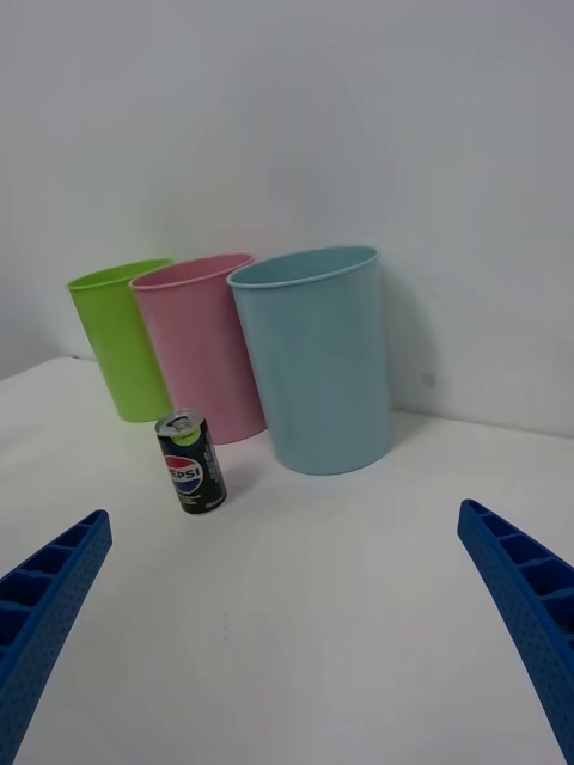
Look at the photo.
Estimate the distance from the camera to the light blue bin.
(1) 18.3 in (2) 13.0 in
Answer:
1
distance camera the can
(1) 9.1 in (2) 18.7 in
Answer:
2
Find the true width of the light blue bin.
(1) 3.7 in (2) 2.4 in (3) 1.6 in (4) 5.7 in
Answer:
4
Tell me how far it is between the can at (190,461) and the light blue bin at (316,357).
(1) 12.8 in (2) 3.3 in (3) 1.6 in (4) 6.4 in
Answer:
4
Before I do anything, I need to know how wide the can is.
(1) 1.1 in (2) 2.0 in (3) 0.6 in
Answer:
2
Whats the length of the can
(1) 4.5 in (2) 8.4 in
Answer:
1
